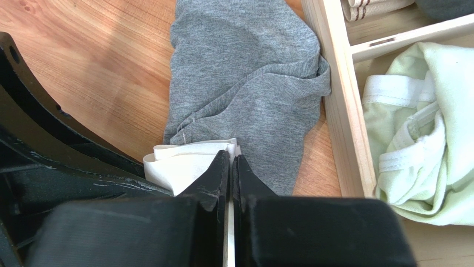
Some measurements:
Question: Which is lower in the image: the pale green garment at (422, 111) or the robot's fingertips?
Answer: the robot's fingertips

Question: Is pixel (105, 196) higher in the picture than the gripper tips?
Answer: no

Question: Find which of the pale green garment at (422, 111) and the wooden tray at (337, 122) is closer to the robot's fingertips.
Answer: wooden tray

